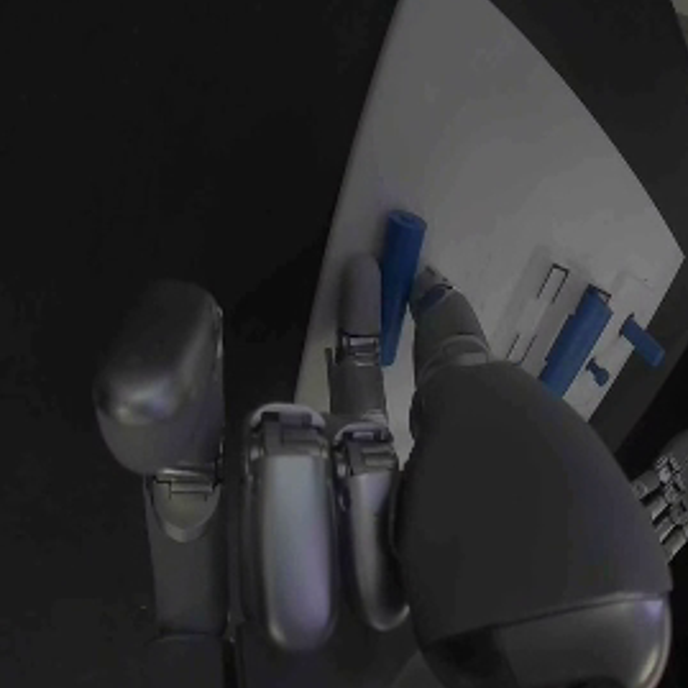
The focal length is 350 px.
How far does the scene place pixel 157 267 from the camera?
10.7cm

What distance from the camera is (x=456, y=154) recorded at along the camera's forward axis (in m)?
0.123

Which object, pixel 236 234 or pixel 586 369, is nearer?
pixel 236 234

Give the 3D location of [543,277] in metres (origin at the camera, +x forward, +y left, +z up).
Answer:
(0.177, -0.114, 0.033)

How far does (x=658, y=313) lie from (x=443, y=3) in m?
0.404

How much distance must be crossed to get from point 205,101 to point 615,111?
20.2 centimetres

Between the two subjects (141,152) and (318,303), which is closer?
(141,152)

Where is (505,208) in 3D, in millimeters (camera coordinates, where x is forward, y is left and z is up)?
(144, -73, 52)

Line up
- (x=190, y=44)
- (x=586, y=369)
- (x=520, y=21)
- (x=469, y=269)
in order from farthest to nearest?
(x=586, y=369) > (x=469, y=269) > (x=520, y=21) > (x=190, y=44)

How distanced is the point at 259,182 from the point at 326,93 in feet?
0.100

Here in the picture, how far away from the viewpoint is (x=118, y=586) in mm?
180

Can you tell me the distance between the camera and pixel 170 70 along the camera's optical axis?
8.2 cm

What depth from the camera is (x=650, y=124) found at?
15.1cm

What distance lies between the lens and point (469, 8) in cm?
9.7

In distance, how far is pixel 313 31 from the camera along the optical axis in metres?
0.090

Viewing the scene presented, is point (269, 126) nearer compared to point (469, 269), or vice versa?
point (269, 126)

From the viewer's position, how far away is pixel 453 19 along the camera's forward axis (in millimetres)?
98

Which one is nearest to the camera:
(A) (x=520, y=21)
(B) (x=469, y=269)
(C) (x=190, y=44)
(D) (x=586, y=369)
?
(C) (x=190, y=44)

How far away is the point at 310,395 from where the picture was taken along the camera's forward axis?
0.156 m

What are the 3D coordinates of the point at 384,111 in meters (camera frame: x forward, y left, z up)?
(0.107, -0.012, 0.063)

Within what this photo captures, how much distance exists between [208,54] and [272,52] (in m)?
0.018

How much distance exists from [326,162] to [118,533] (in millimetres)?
180

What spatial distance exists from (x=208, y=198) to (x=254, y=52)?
0.038 m
